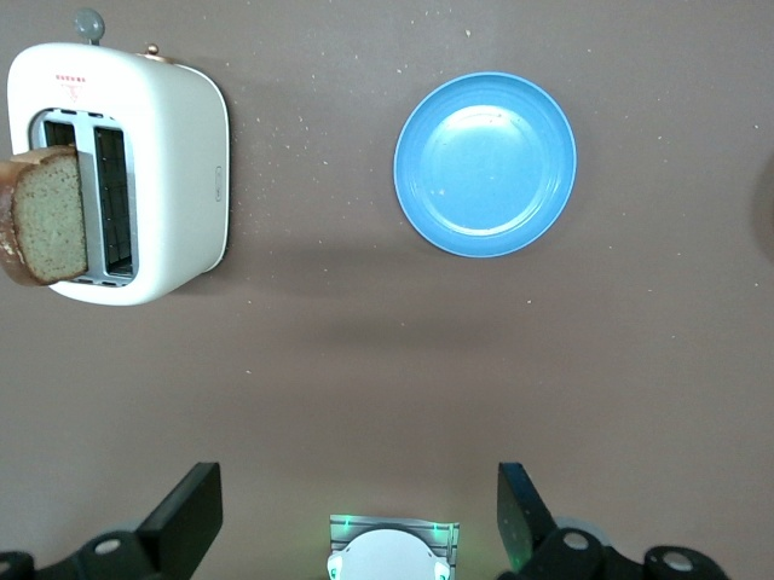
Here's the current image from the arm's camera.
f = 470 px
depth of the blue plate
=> Close to 525mm.
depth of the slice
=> Close to 362mm.
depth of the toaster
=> Close to 381mm.
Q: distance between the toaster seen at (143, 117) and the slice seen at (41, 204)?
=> Estimated: 104mm.
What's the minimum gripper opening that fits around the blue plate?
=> It measures about 198mm.
